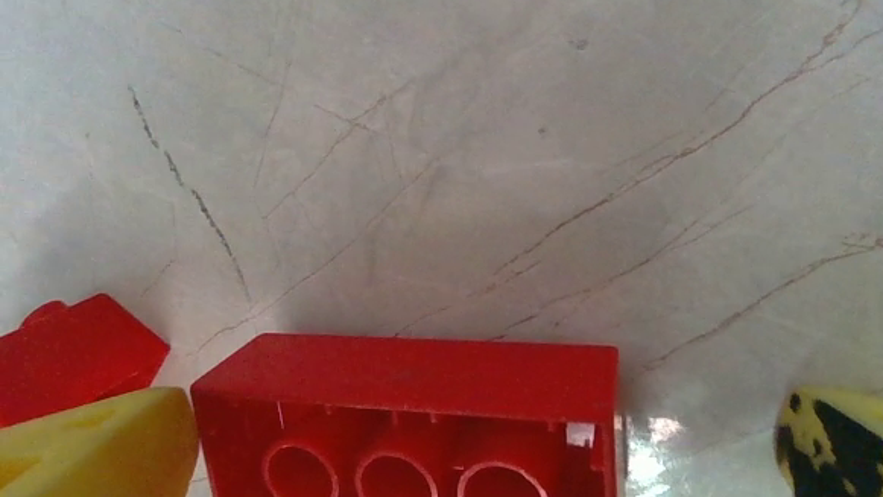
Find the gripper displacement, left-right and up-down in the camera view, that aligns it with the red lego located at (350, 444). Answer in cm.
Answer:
Left: 2.2 cm, then down: 0.4 cm.
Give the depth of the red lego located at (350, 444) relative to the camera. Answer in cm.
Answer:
9.3 cm.
